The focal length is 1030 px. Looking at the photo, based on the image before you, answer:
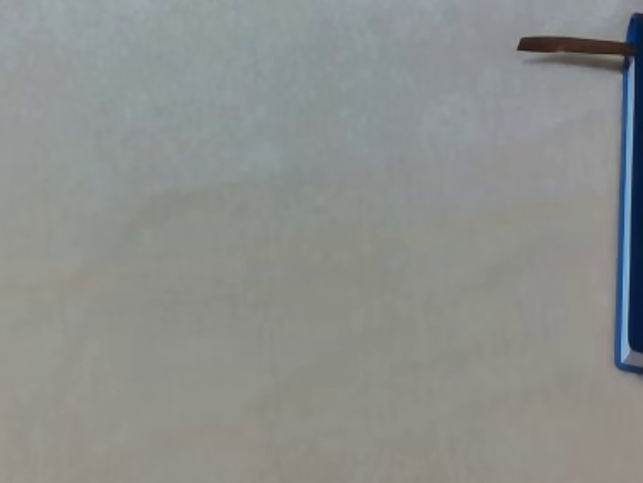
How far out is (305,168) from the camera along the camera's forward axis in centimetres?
40.4

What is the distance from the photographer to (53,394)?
0.36 metres

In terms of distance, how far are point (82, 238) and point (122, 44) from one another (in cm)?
9.3

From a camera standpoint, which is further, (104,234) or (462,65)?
(462,65)

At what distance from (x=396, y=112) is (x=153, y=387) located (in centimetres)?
14.8

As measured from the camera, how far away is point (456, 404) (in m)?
0.36

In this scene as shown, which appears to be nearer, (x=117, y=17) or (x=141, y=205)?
(x=141, y=205)

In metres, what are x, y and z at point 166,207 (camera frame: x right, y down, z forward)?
(-0.060, -0.013, 0.393)

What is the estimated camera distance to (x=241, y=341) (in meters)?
0.37

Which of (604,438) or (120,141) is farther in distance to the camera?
(120,141)

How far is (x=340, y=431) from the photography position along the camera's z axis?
1.168 ft

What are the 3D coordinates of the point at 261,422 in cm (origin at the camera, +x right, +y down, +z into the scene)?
(-2.1, 6.2, 35.6)

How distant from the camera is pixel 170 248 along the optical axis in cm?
38.5

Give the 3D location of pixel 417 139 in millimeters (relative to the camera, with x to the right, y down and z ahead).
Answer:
(38, -40, 412)

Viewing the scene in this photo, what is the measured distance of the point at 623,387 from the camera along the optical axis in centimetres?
36.8

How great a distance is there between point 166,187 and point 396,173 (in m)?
0.09

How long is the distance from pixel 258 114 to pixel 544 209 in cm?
11.7

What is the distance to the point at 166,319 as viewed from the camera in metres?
0.37

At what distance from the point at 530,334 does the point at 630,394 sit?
3.8 cm

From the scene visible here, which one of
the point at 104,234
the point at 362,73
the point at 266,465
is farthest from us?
the point at 362,73

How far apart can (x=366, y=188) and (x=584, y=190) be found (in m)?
0.08

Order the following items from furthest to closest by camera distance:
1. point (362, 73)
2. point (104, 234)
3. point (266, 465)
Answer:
point (362, 73), point (104, 234), point (266, 465)

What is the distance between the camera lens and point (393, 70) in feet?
1.40
